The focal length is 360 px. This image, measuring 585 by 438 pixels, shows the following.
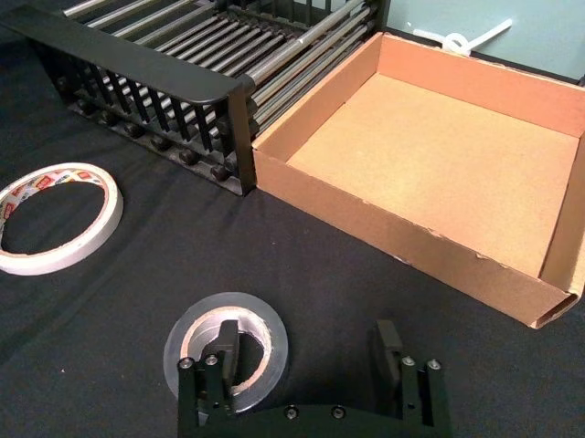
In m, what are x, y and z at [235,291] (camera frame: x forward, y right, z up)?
(0.215, -0.035, -0.040)

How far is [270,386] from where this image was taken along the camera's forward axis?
0.550 feet

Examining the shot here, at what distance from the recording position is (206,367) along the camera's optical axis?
0.497 feet

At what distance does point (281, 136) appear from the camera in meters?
0.263

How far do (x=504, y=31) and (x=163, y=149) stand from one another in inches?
14.08

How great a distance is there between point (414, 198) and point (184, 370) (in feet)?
0.626

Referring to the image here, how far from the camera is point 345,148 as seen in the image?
29.5cm

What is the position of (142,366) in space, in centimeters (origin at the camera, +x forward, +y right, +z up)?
(18.9, -8.1, -7.5)

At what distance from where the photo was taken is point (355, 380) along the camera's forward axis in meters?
0.183

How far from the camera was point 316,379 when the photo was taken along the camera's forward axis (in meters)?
0.183

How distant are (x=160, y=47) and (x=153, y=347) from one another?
0.327 meters

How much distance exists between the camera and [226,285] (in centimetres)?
21.8

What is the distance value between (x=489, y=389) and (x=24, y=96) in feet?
1.501

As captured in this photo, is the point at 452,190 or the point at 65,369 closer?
the point at 65,369

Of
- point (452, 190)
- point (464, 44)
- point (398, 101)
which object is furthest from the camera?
point (464, 44)

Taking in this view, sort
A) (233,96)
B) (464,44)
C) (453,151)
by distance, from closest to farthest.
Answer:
(233,96), (453,151), (464,44)

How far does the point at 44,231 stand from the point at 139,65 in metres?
0.132

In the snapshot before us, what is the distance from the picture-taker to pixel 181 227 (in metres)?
0.246

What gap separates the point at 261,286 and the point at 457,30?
365mm

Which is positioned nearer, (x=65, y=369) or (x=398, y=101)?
(x=65, y=369)

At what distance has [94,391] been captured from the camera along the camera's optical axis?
181 mm

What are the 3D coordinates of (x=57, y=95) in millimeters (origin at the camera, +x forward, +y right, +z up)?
(354, -236, 129)
